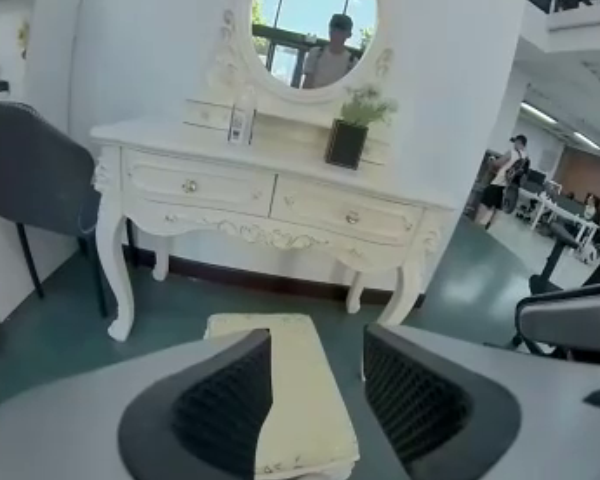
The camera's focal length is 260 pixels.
> Report the depth value at pixel <244, 284>.
1304 millimetres
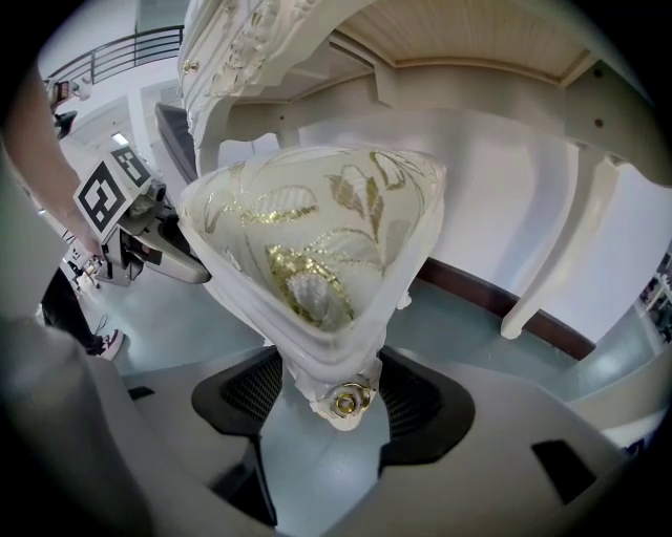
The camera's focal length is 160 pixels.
> Report the depth value at pixel <377, 368>.
73 millimetres
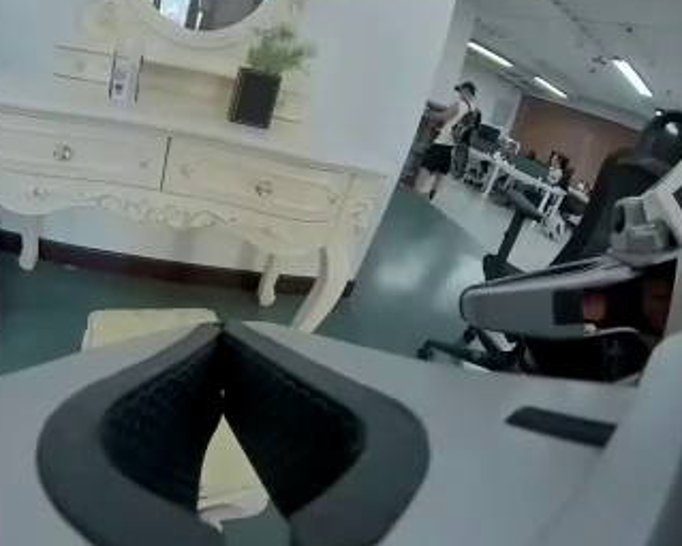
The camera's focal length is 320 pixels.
> Report the depth value at pixel <338, 120>.
1039 millimetres
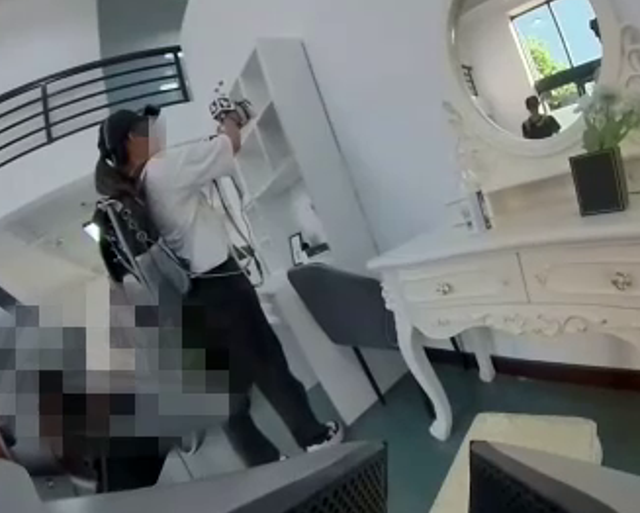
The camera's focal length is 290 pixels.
> Report the depth value at pixel <458, 506>.
351 millimetres
